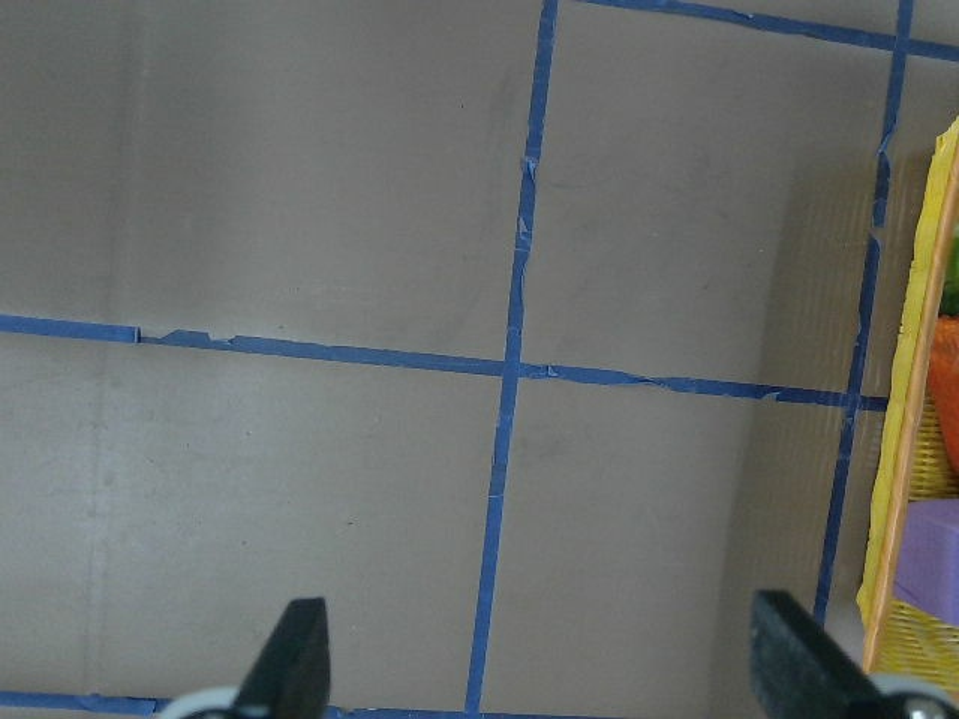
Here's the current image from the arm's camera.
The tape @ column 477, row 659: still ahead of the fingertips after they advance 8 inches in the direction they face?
Yep
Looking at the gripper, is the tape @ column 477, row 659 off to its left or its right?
It's left for the tape @ column 477, row 659.
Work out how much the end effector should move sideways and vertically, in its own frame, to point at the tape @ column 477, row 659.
Move 0.7 inches left and 6.7 inches down.
